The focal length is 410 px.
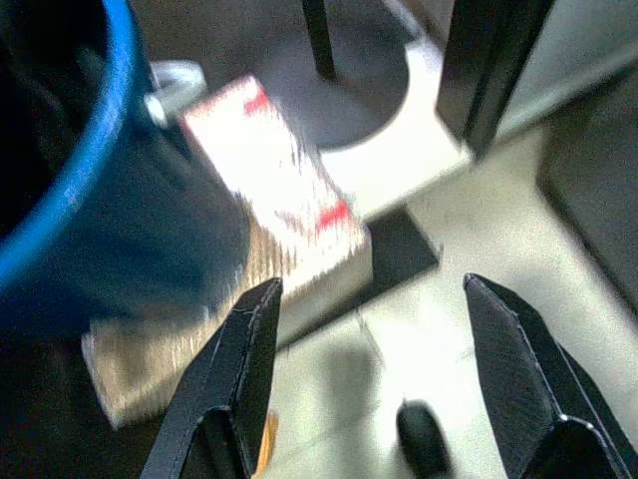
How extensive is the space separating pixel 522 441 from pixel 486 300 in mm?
32

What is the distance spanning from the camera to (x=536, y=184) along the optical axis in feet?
2.539

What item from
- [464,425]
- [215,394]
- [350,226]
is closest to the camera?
[215,394]

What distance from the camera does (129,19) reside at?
0.254 metres

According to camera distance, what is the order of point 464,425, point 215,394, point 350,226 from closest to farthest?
point 215,394 → point 350,226 → point 464,425

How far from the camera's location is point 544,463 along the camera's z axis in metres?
0.071

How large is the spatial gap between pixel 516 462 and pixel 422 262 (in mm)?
684

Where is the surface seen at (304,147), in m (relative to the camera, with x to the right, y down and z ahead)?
(-0.022, -0.128, 0.554)

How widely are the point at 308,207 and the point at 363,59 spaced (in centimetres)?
45.5

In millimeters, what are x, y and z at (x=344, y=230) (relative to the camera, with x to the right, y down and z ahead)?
(29, -13, 507)

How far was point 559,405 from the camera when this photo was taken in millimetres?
68

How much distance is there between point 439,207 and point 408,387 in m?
0.336

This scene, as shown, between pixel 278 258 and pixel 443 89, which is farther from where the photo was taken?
pixel 443 89

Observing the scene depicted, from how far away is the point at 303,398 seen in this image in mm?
727

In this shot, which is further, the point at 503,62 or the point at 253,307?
the point at 503,62

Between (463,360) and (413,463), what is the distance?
189 millimetres

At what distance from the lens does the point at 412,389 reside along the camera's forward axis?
70.0 cm

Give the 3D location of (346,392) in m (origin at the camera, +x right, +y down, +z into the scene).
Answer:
(0.045, 0.270, 0.719)

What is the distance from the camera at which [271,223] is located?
521 millimetres

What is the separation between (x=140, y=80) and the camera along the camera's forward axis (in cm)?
24.7

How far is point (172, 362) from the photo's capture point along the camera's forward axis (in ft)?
1.678

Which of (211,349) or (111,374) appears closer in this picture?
(211,349)

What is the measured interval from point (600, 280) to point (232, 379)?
82.9 centimetres
